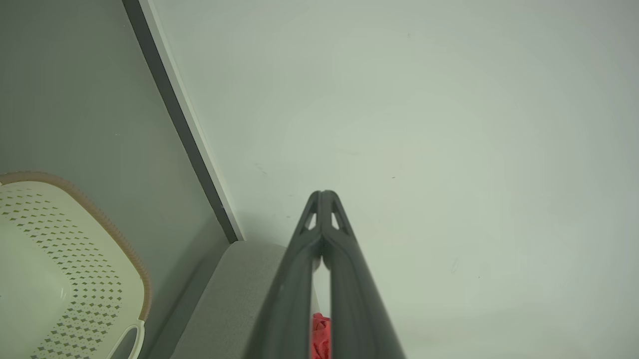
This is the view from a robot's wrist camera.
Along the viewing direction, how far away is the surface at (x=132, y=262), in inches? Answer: 14.3
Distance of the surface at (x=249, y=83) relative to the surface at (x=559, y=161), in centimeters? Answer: 75.9
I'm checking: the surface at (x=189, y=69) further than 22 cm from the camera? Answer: Yes.
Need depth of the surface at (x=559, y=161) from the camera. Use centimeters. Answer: 55.4
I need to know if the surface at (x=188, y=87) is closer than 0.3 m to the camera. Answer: No.
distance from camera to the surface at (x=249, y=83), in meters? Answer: 0.567
